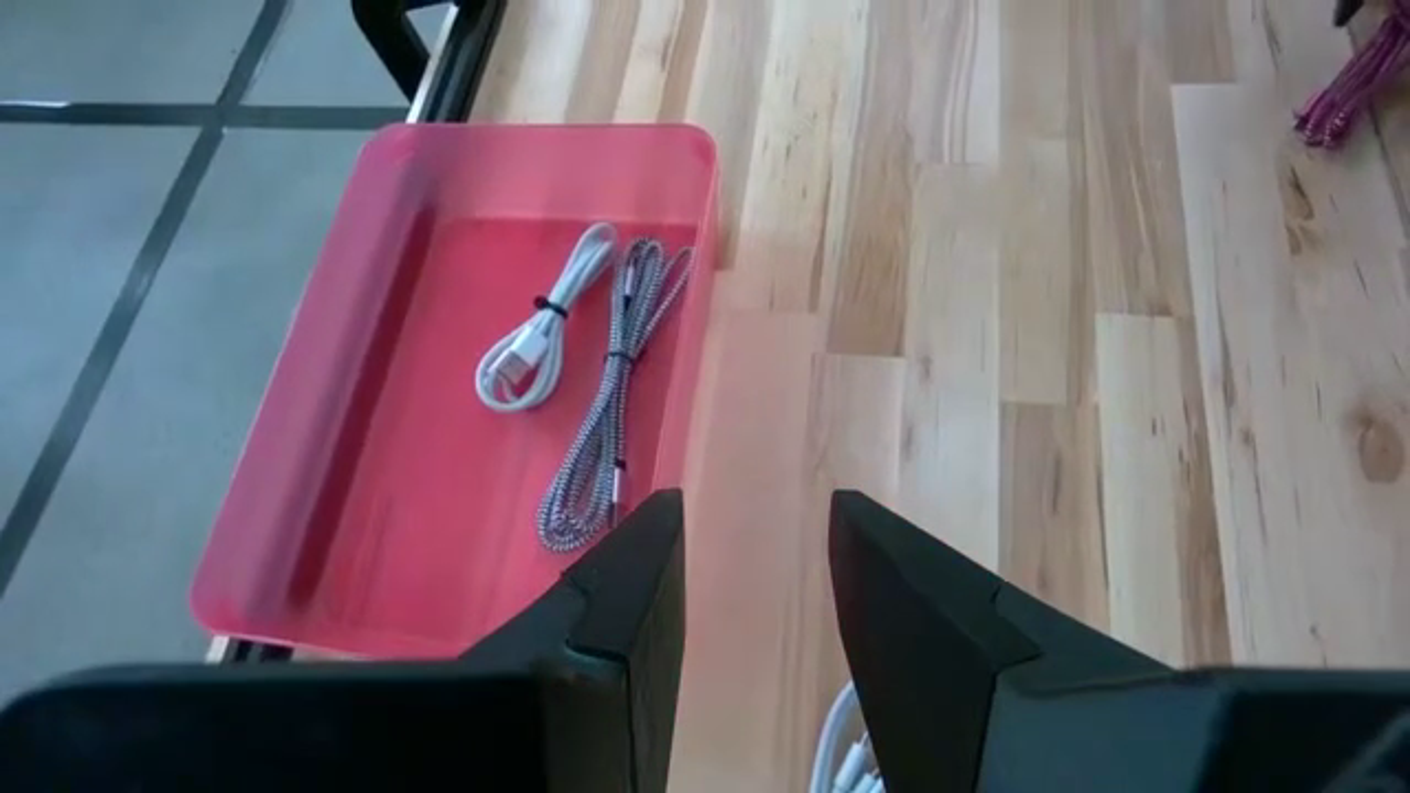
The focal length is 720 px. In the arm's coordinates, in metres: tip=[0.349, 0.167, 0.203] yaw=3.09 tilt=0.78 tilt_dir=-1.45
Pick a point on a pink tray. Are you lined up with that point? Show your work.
Pink tray: at (375, 560)
Spot straight below the gripper: (824, 649)
Gap right in the image ≈ -0.211 m
Gap up in the image ≈ 0.044 m
Image right, in the arm's axes = (cos(yaw), sin(yaw)) = (cos(3.09), sin(3.09)) = (-0.999, 0.052)
Image up, in the arm's axes = (-sin(yaw), cos(yaw)) = (-0.052, -0.999)
Move = gap right · image right + gap up · image up = -0.211 · (-0.999, 0.052) + 0.044 · (-0.052, -0.999) = (0.209, -0.055) m
Target = tip + move = (0.349, 0.167) + (0.209, -0.055) = (0.558, 0.112) m
Length of the move = √(0.209² + (-0.055)²) = 0.216 m
Lined up (within 0.02 m)? 0.216 ≥ 0.02, so no
